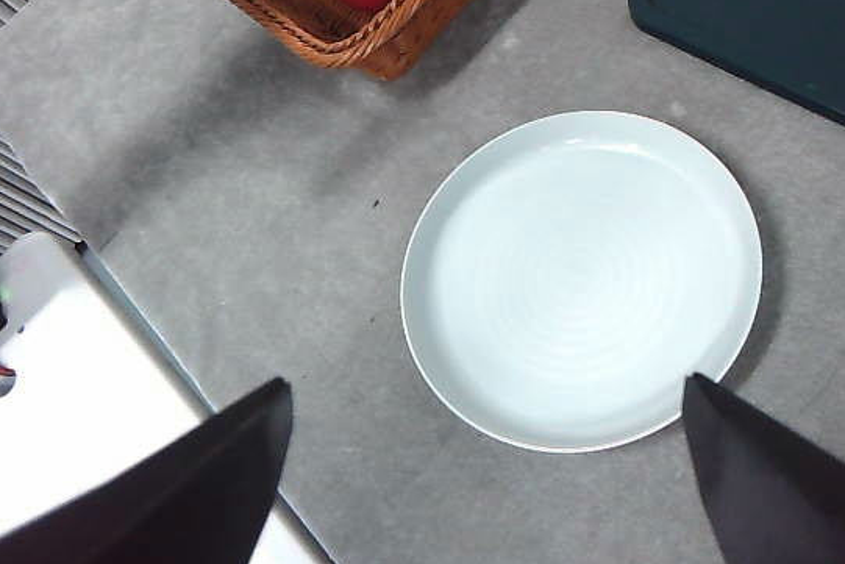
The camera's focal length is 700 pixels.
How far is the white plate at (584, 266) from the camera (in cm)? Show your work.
Actual size ≈ 18.4 cm
Edge pixels: (453, 409), (710, 151)
Size in pixels = √((710 - 453)² + (409 - 151)²) = 364 px
Distance = focal length × actual size / size in pixels = 700 × 18.4 / 364 = 35.4 cm
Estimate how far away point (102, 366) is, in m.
0.461
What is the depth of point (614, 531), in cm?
31.5
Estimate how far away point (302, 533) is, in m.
0.366
